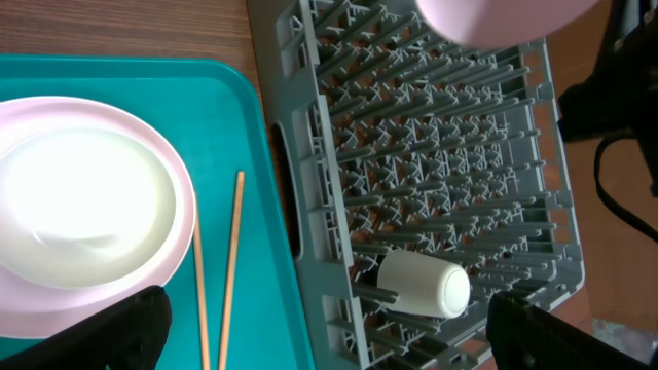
Q: Is the strip of image to the left of the white bowl located at (x=87, y=196) narrower than the strip to its right?
A: no B: yes
A: B
Q: To tow the teal plastic tray located at (x=190, y=96) further from the centre of the photo, which side of it should the rope be tied to, right or left?
A: right B: left
A: B
